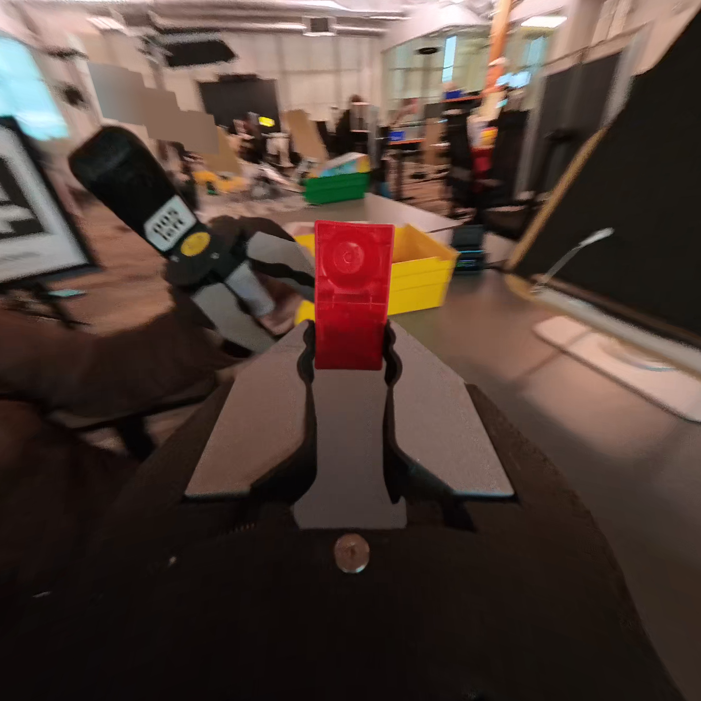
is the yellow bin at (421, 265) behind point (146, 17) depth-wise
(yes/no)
No
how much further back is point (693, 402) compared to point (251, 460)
~0.275 meters
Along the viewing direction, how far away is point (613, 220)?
~0.349 meters
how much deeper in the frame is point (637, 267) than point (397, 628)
~0.283 meters
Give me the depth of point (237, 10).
~4.846 meters
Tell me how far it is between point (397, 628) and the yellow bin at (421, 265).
~0.481 meters
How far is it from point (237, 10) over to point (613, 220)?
~7.393 meters
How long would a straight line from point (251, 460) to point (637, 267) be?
~0.442 meters
